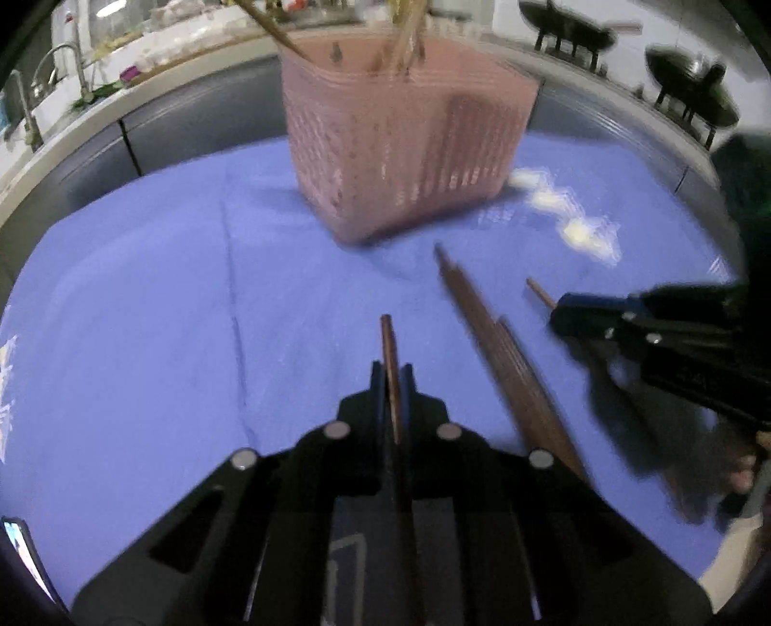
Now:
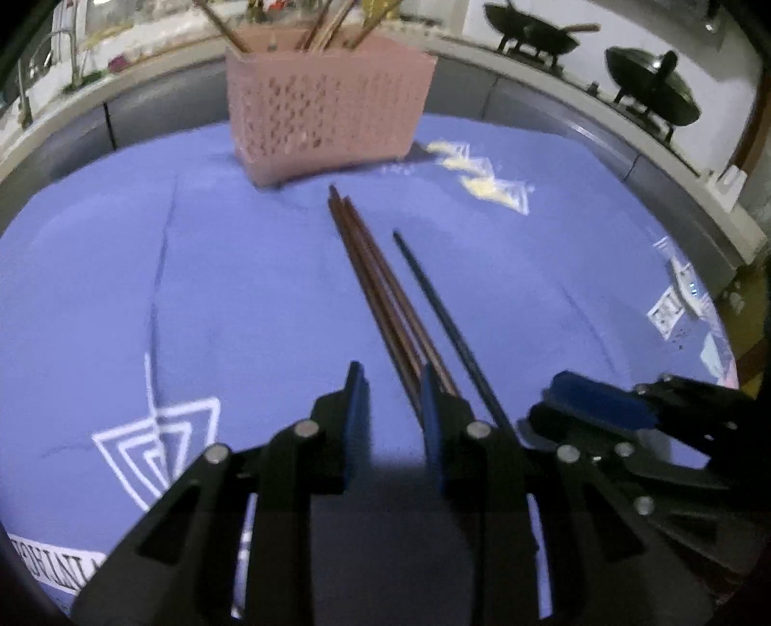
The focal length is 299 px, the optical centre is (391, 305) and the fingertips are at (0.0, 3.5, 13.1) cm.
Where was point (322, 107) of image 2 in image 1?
[420, 146]
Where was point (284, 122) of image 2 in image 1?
[378, 167]
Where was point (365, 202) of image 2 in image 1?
[477, 269]
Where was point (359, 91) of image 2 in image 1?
[458, 124]
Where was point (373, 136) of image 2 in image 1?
[471, 177]
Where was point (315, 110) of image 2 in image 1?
[413, 151]
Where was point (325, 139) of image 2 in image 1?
[422, 185]
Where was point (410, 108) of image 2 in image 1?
[509, 141]
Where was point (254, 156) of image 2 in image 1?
[343, 211]
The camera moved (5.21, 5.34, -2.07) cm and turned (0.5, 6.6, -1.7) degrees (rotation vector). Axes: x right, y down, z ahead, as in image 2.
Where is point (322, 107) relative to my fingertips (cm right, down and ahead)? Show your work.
In image 1: (420, 146)
Lens distortion: too large to triangulate
Depth by eye ≈ 17.7 cm
Right of the camera ≈ -5.0 cm
Down from the camera ≈ -14.3 cm
From the fingertips = (right, down, depth) - fingertips = (-5.0, -14.3, 17.7) - (0.0, 3.5, 13.1) = (-5.0, -17.8, 4.6) cm
Would the fingertips close on that exact spot? no
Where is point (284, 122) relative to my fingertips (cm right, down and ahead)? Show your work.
In image 1: (378, 167)
Lens distortion: too large to triangulate
Depth by eye ≈ 16.9 cm
Right of the camera ≈ -7.4 cm
Down from the camera ≈ -12.7 cm
From the fingertips = (right, down, depth) - fingertips = (-7.4, -12.7, 16.9) - (0.0, 3.5, 13.1) = (-7.4, -16.2, 3.8) cm
Would the fingertips close on that exact spot? no
